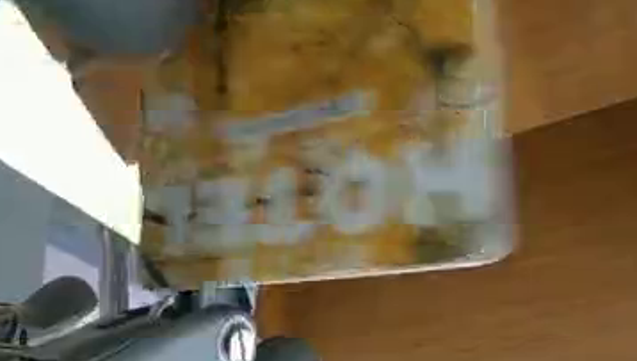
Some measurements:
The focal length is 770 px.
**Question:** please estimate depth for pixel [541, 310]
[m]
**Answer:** 0.191 m

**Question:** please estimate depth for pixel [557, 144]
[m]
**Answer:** 0.208 m

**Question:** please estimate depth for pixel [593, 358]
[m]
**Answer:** 0.183 m

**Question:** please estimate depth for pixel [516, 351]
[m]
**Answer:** 0.188 m

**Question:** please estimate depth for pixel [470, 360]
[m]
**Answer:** 0.190 m

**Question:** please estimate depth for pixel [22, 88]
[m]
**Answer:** 0.280 m

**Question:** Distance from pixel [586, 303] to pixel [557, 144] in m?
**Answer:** 0.041 m

